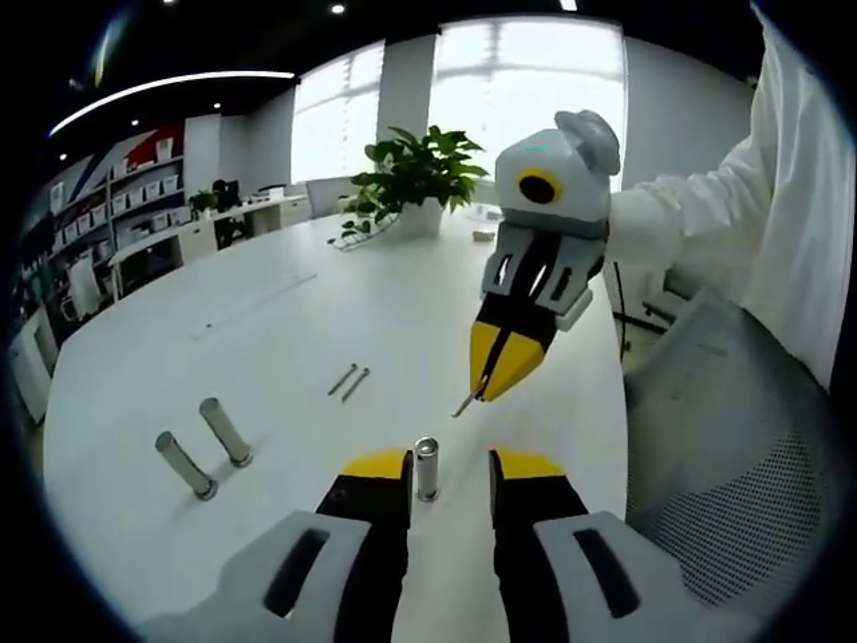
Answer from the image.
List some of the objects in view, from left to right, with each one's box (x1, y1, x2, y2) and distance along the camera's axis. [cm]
silver metal cylinder: [200, 398, 253, 468]; 17.2 cm
gray mesh chair: [307, 177, 356, 220]; 148.6 cm
green potted plant: [340, 126, 487, 244]; 75.7 cm
silver metal cylinder: [414, 437, 439, 502]; 15.3 cm

